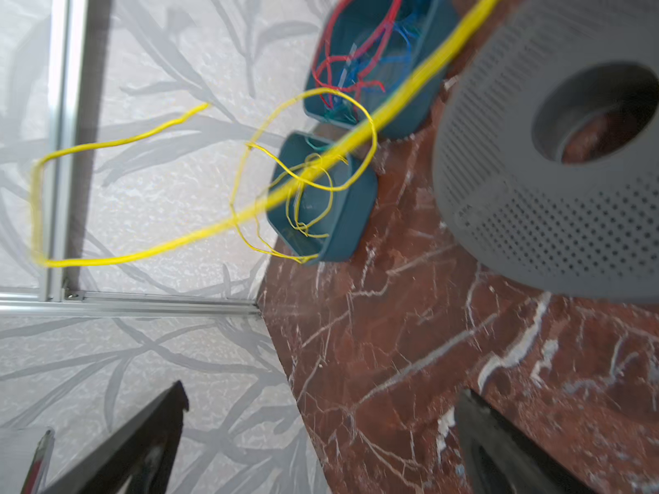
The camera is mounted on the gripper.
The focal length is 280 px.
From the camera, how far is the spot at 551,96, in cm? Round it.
19
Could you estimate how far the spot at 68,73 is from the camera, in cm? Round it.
37
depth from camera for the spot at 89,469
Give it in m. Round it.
0.06
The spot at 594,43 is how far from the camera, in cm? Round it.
17
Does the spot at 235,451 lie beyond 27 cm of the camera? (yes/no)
Yes.
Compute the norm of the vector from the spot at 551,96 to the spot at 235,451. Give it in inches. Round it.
22
